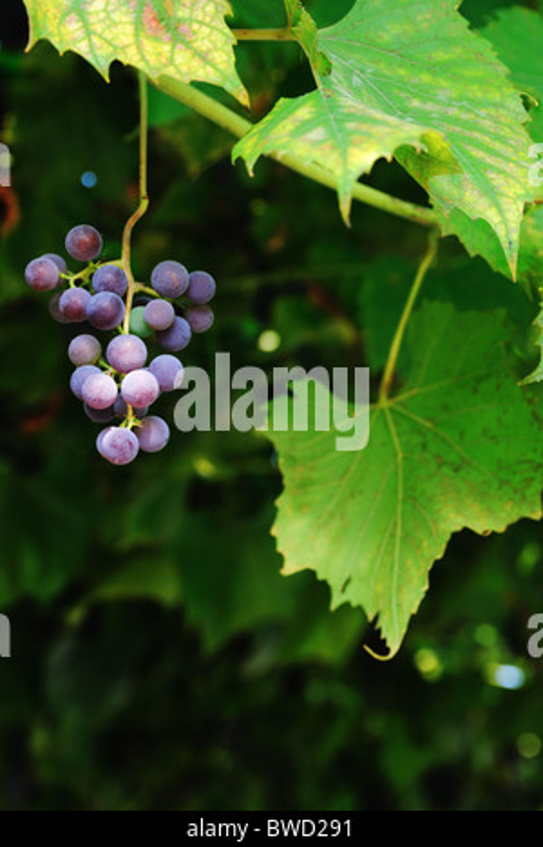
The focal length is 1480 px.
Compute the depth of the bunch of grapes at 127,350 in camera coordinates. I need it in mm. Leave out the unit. 520
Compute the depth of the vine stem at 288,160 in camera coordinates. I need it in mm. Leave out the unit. 605
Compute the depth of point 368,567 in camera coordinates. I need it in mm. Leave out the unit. 621
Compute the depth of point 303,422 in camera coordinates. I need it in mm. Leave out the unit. 644
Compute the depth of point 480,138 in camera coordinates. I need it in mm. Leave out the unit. 503
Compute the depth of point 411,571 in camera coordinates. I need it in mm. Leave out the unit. 606
